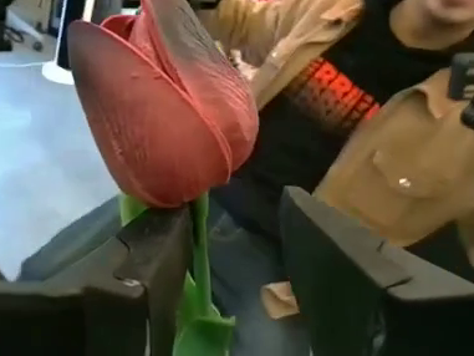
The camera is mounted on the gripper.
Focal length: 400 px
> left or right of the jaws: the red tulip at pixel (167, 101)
left
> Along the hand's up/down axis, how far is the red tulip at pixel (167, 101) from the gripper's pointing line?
up by 3.3 cm
